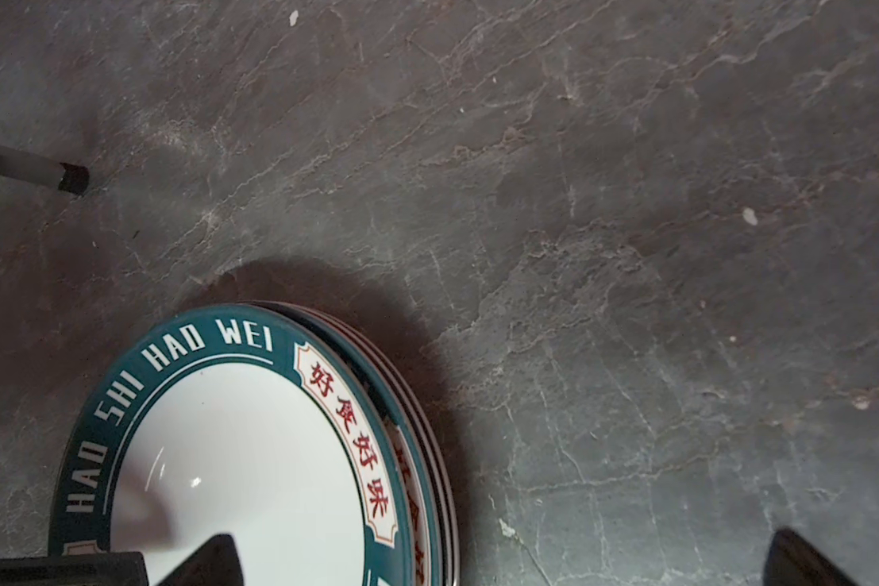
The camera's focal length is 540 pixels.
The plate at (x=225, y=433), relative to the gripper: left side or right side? Left
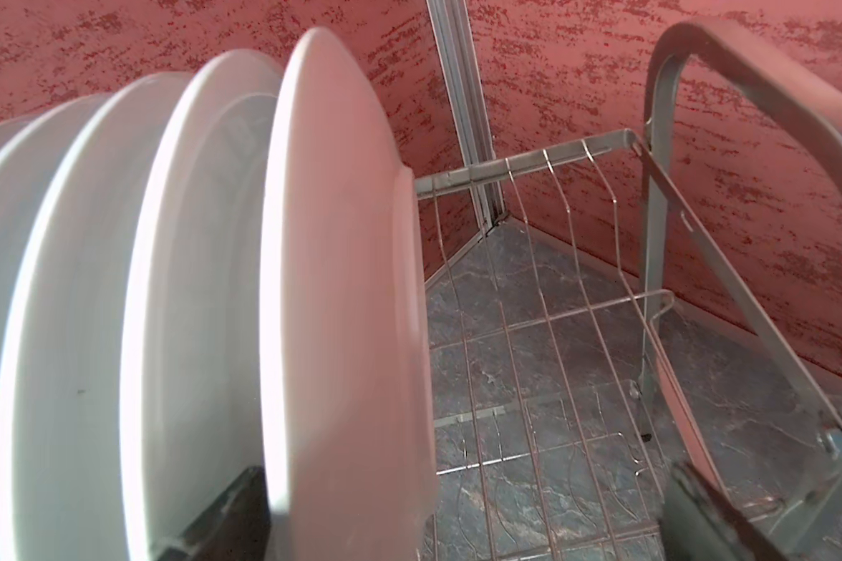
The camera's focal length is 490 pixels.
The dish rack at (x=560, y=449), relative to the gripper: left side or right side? Right
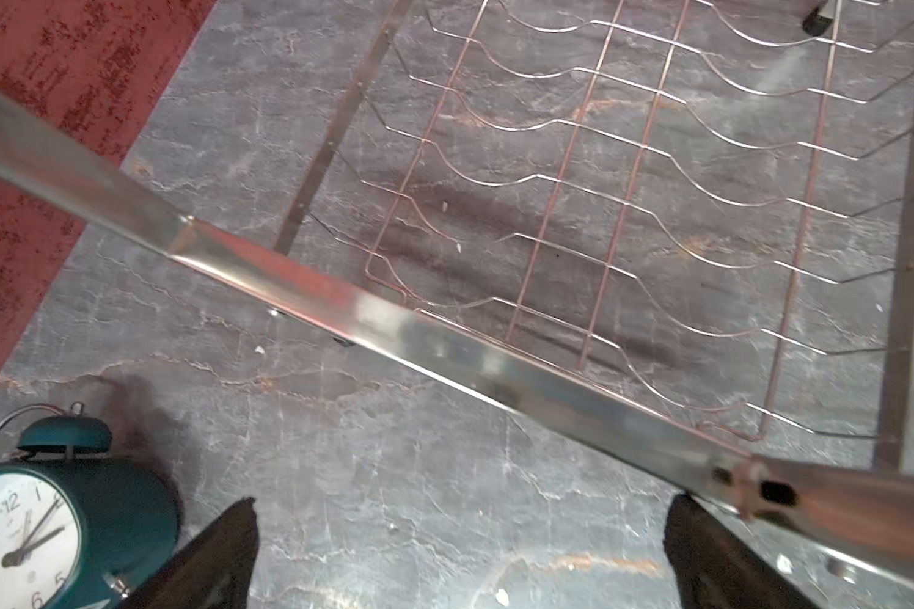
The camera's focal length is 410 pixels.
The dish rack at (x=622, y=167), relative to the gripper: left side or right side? Right
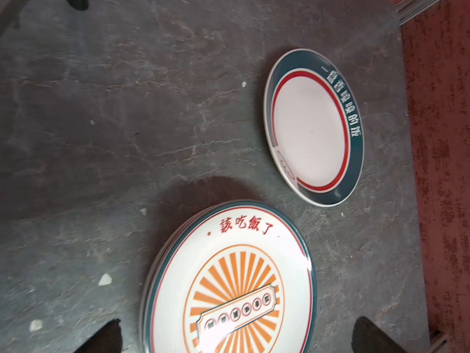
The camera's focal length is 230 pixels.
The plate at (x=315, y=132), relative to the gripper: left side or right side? Right
